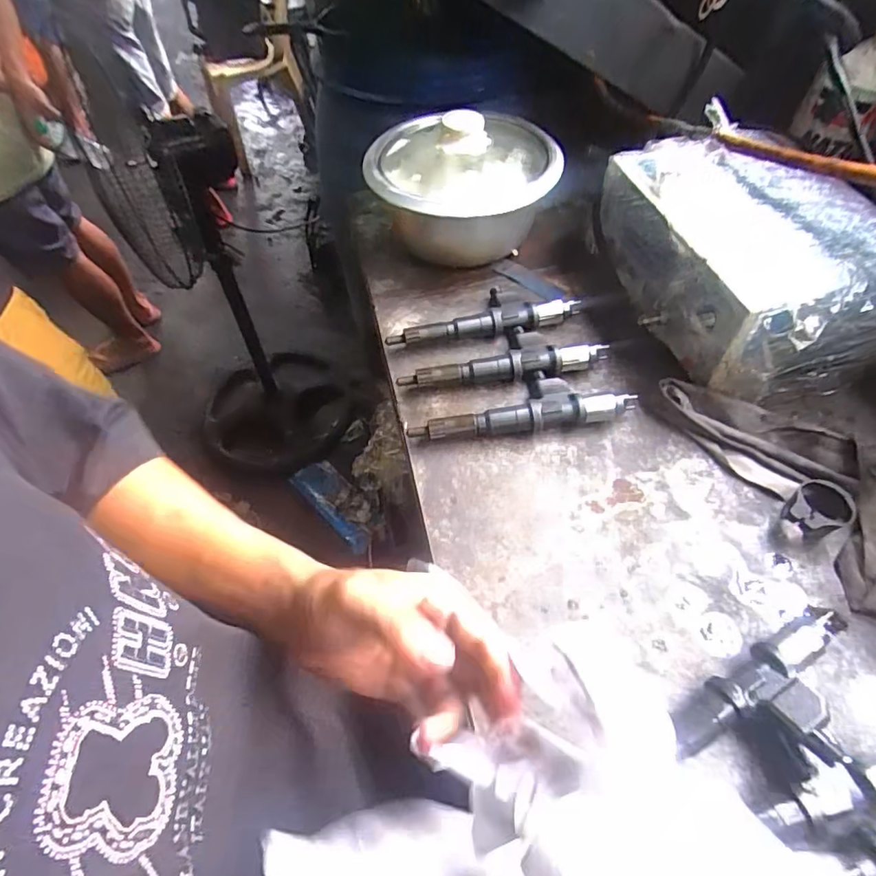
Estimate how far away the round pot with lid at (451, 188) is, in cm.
62.5
